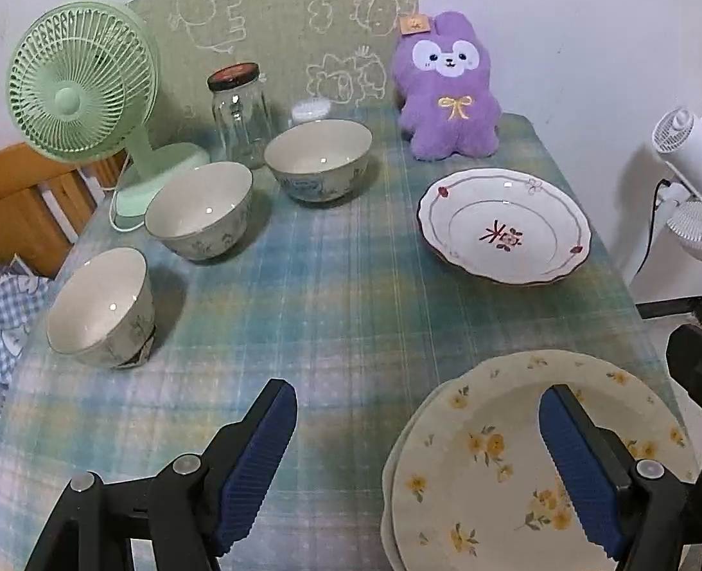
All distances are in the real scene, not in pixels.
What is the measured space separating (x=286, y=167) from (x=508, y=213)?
261mm

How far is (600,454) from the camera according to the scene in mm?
70

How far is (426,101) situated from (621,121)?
424mm

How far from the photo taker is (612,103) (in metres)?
0.542

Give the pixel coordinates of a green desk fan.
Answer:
(84, 89)

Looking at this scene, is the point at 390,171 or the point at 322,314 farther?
the point at 390,171

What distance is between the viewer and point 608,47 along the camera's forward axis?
1.521ft

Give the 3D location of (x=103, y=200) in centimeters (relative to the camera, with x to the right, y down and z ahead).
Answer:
(-42.5, -13.7, 56.3)

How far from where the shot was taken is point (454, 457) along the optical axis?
22.5cm

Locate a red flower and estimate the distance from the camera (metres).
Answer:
[505,226], 0.396 metres

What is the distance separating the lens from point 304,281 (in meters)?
0.387

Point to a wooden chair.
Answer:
[7, 205]

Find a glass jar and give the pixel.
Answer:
(239, 113)

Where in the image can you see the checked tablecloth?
(334,321)

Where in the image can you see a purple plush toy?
(448, 86)

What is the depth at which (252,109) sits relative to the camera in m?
0.470

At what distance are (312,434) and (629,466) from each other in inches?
9.86

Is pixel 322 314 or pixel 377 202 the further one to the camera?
pixel 377 202

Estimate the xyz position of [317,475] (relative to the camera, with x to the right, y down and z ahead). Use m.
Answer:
(-0.028, 0.137, 0.264)

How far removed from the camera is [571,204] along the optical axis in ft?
1.216

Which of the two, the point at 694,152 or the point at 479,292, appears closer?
the point at 479,292

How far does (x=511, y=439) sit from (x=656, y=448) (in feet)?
0.353

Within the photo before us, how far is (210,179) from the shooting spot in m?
0.430
